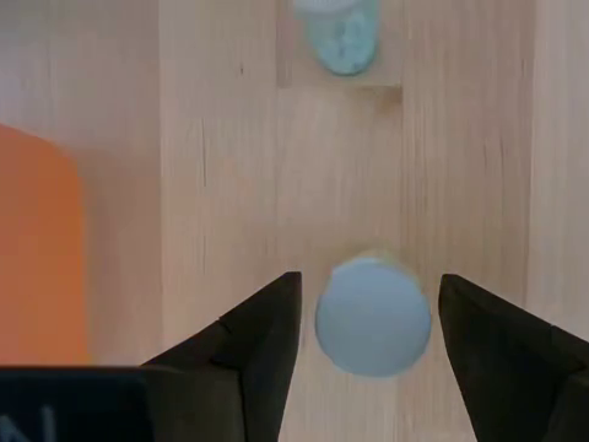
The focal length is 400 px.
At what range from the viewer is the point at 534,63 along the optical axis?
0.134 metres

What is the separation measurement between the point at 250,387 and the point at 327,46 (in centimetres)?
12.4

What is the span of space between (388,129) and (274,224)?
0.185ft

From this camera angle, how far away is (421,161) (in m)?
0.144

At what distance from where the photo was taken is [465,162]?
0.140m

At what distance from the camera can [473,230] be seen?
141 millimetres

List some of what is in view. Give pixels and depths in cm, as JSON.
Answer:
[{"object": "round white cap", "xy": [372, 314], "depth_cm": 8.9}]

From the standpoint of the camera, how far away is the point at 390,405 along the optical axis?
149mm

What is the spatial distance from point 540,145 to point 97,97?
0.567 feet

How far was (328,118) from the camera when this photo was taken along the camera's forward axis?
0.150 meters

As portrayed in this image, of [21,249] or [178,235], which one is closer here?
[21,249]

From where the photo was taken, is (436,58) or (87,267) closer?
(436,58)

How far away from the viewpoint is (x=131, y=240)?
6.64 inches

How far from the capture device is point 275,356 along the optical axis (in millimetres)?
78

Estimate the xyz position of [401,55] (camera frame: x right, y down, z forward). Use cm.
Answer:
(4.0, -6.1, 14.4)

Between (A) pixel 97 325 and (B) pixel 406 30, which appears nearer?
(B) pixel 406 30

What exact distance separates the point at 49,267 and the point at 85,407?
0.445 feet

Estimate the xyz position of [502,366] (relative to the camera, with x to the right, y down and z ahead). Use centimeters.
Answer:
(3.7, 2.6, 6.7)
